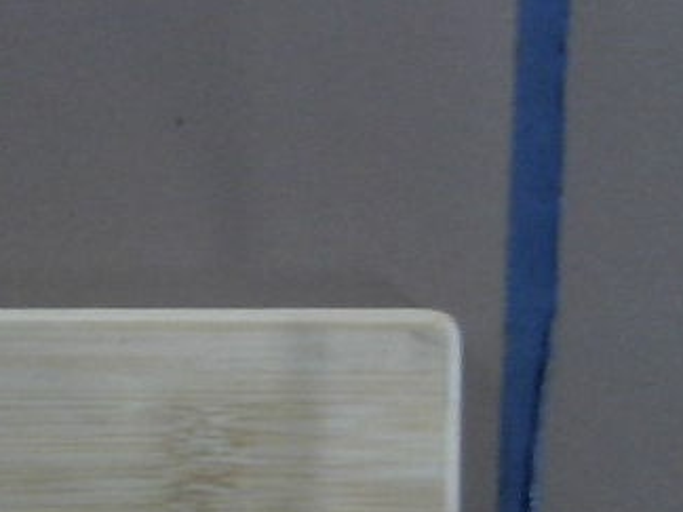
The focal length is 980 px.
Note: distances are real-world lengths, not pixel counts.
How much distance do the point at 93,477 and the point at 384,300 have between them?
0.061 metres

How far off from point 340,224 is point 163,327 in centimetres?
3.9

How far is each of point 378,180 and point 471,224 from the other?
0.019 meters

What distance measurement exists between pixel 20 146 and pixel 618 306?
113 mm

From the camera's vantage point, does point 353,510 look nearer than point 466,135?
Yes

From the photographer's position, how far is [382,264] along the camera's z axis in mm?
181

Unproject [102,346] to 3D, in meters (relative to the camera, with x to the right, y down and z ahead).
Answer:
(-0.040, 0.015, 0.162)

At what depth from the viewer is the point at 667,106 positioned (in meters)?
0.189

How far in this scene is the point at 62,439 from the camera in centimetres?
16.0

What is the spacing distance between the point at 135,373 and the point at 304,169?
0.049m

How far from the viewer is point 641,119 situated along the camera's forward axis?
18.9cm

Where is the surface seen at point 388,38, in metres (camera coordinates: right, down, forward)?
(0.008, -0.040, 0.185)

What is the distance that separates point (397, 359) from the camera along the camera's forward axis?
16.7cm

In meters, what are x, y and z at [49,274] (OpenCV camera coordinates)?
(-0.053, 0.003, 0.175)

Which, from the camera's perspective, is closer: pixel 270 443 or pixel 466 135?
pixel 270 443

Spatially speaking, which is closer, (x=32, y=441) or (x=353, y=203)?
(x=32, y=441)

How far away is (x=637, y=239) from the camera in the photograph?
187 millimetres

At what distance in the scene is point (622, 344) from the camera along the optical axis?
0.607 ft

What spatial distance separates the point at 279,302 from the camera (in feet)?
0.587

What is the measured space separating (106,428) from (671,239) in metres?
0.108

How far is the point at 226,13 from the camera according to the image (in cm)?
18.2
